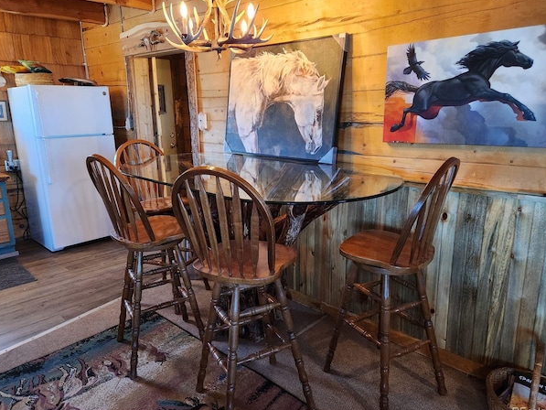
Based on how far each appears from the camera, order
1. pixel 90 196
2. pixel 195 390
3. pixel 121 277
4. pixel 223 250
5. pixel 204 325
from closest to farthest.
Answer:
pixel 223 250 < pixel 195 390 < pixel 204 325 < pixel 121 277 < pixel 90 196

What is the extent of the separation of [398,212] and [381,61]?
2.66ft

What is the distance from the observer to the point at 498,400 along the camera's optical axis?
1587mm

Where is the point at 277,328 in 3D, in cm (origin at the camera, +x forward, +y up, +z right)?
(236, -76, 3)

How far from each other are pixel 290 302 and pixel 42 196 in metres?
2.59

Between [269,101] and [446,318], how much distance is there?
166 centimetres

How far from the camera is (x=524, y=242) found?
1.66 m

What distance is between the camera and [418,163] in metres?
1.95

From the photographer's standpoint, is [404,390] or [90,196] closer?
[404,390]

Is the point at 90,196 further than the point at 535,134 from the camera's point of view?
Yes

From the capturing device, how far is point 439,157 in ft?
6.13

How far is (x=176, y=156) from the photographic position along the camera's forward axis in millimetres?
2894

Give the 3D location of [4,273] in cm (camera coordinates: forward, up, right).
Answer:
(325, -58, -228)

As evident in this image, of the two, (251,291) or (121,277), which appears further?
(121,277)

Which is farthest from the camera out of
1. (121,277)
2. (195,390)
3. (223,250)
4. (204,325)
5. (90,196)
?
(90,196)

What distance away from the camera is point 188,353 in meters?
2.11

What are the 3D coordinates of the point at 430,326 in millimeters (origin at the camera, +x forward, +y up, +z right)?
(1718, -550, 715)

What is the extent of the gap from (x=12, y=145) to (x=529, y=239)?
4.53 metres

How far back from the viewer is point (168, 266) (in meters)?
2.12

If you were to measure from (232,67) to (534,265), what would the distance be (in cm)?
219

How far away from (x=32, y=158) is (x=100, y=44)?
1.46m

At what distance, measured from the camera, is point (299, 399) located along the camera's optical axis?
5.78ft

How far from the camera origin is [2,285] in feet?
9.90
